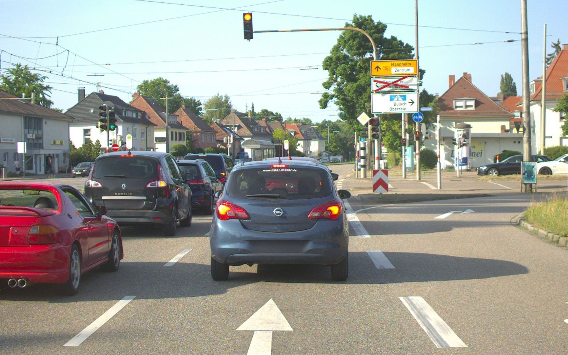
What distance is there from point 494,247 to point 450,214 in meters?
9.34

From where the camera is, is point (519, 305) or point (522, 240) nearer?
point (519, 305)

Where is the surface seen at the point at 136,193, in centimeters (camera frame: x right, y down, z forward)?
(-271, 36, 1890)

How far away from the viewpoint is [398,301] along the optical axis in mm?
10866

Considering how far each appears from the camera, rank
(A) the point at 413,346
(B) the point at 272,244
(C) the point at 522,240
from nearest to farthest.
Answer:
(A) the point at 413,346, (B) the point at 272,244, (C) the point at 522,240

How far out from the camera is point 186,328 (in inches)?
357

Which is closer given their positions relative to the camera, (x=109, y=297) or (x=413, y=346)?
(x=413, y=346)

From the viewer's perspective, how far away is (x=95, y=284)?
12.0 meters

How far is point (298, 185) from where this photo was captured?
12.0m

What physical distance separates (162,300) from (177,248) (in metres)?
6.05

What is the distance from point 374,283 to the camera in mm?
12239

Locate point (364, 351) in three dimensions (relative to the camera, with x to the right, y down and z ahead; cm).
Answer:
(66, 140, 806)

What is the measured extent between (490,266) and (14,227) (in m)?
7.08

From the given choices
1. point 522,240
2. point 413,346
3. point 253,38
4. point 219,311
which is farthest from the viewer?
point 253,38

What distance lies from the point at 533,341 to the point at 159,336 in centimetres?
316

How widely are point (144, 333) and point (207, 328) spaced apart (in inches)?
22.5

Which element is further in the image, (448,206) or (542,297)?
(448,206)

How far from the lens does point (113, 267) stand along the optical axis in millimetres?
13072

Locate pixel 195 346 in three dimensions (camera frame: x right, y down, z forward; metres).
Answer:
(-0.70, 1.40, 8.24)

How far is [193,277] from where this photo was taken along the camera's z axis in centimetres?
1287

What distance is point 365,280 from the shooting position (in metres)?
12.7

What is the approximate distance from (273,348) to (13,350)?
204cm

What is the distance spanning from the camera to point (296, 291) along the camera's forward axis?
11.4m
